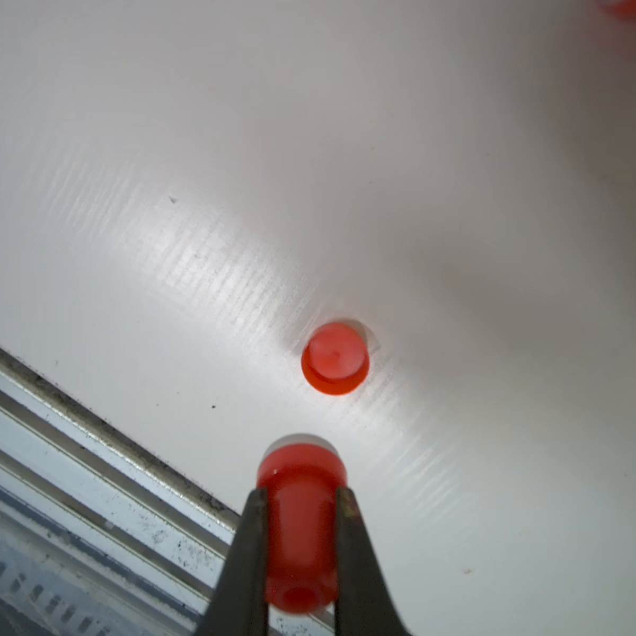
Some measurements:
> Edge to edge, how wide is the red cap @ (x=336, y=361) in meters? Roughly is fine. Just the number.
0.03
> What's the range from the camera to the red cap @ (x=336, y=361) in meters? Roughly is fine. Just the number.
0.14
